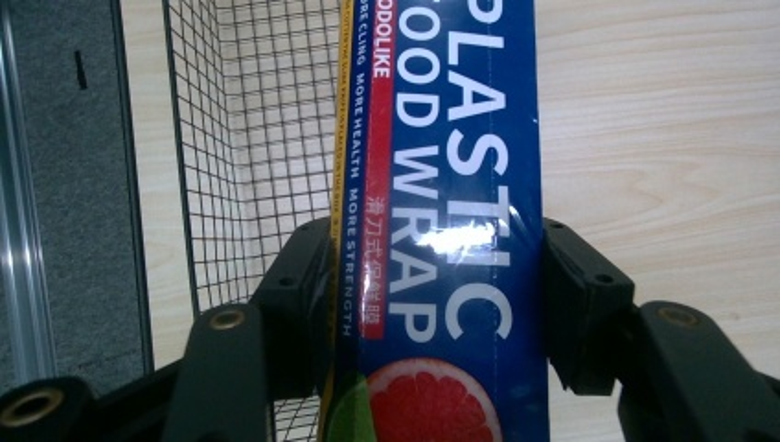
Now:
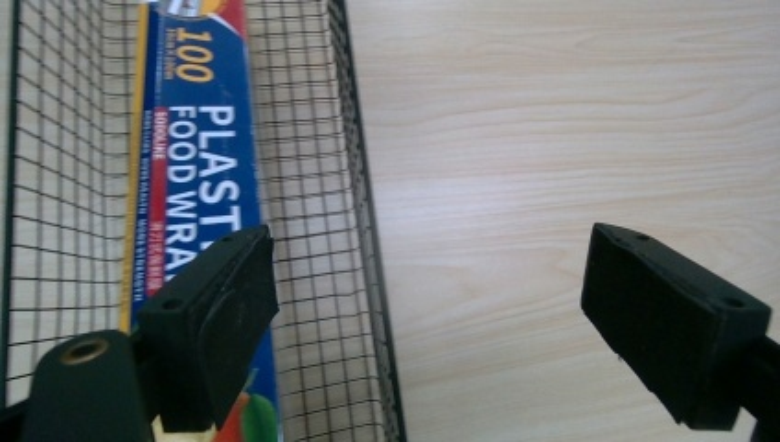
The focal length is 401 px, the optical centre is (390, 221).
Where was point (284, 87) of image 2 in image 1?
hidden
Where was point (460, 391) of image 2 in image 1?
hidden
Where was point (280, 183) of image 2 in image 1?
hidden
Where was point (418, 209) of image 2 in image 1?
hidden
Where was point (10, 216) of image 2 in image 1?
[179, 144]
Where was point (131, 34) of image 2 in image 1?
out of view
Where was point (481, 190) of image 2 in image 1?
[559, 114]
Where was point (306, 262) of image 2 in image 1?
hidden
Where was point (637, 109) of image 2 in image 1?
[744, 17]
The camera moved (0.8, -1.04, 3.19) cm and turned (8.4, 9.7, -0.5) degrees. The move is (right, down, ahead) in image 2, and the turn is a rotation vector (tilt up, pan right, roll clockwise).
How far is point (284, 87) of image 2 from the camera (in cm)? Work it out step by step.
In image 1: hidden, so can't triangulate
Estimated depth ~ 26.9 cm
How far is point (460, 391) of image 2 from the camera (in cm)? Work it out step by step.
In image 1: hidden, so can't triangulate
Estimated depth ~ 25.0 cm
